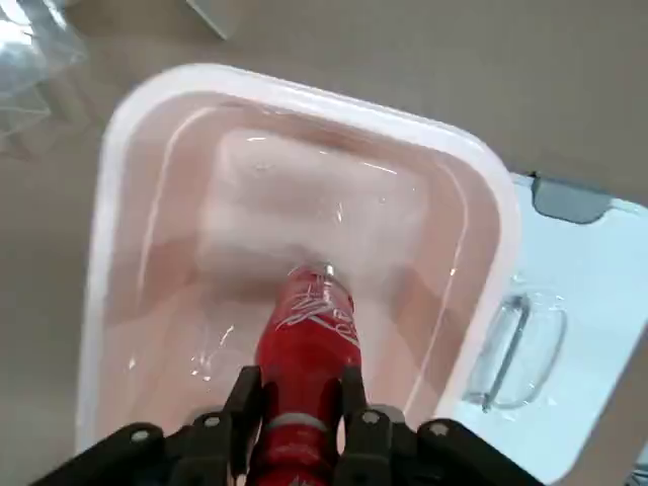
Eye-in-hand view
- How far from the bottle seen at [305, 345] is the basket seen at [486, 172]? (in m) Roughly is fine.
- around 0.13 metres
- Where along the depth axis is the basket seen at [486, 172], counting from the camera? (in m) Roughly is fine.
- around 0.21 metres
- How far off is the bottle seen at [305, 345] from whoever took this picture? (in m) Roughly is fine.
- around 0.16 metres
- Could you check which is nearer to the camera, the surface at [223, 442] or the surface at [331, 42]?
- the surface at [223, 442]
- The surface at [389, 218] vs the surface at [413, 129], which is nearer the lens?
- the surface at [413, 129]
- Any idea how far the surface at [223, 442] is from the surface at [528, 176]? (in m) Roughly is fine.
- around 0.34 metres
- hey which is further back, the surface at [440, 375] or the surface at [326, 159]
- the surface at [326, 159]
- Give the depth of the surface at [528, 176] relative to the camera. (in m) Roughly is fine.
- around 0.34 metres
